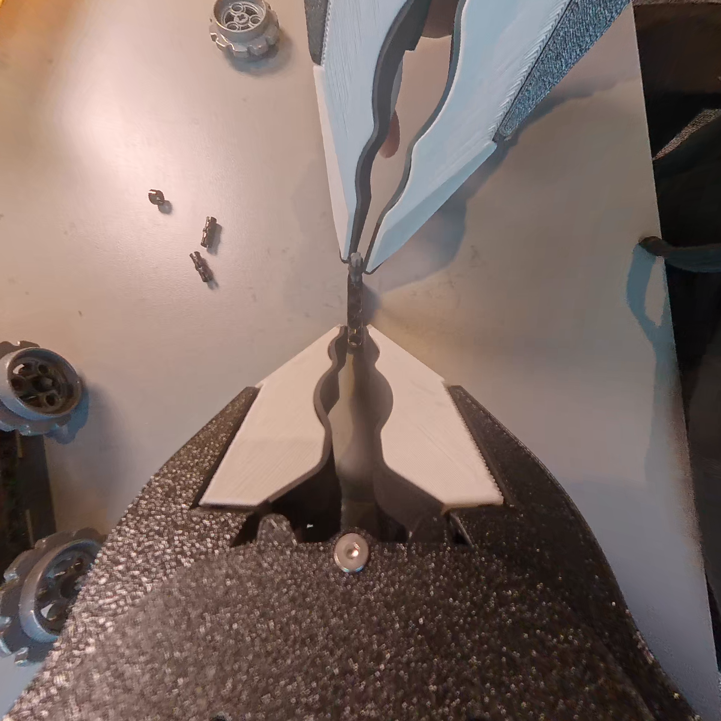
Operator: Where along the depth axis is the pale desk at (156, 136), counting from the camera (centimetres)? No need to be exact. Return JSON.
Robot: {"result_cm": 17}
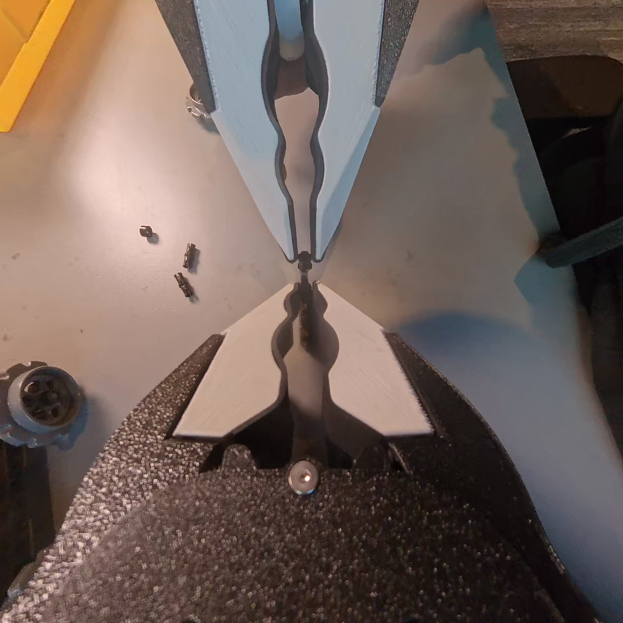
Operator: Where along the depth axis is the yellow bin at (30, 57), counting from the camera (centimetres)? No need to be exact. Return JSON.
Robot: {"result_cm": 20}
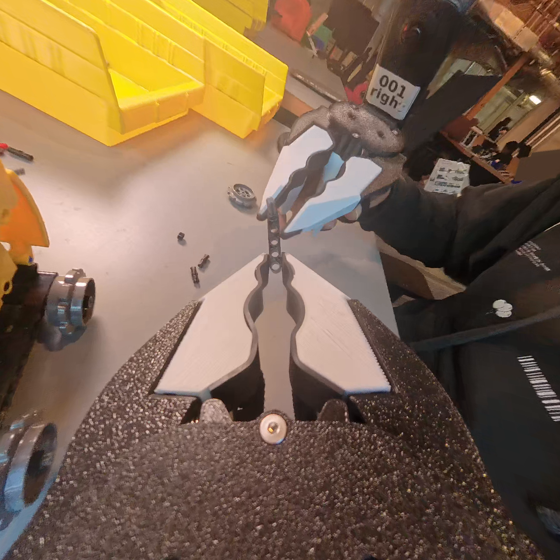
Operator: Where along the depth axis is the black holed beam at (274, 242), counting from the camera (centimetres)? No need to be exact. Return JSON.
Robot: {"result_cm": 15}
